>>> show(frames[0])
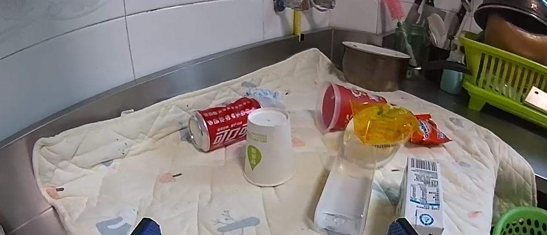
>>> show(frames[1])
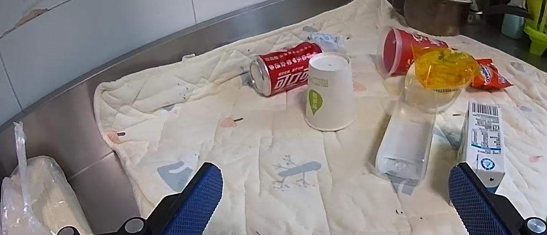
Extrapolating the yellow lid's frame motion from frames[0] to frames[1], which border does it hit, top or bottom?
top
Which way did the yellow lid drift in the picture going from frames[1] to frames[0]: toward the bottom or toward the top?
toward the bottom
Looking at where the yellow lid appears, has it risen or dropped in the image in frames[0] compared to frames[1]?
dropped
